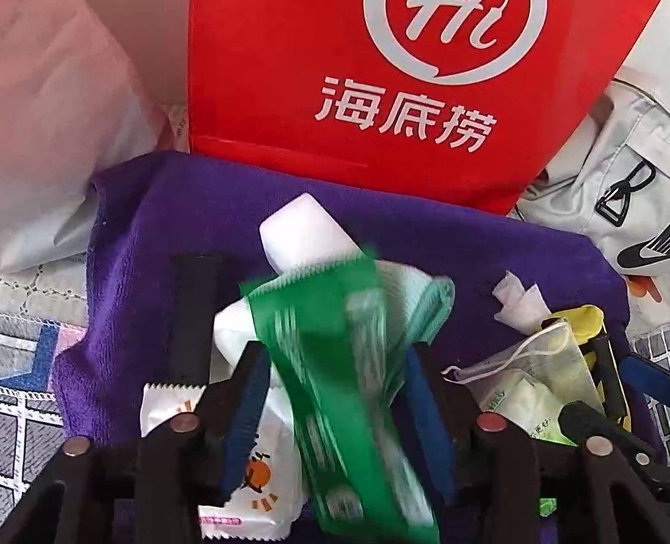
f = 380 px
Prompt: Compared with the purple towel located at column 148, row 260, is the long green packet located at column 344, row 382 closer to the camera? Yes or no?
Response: yes

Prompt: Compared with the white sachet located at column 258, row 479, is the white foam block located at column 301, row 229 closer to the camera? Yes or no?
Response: no

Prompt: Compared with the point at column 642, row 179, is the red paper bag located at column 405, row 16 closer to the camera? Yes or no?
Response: yes

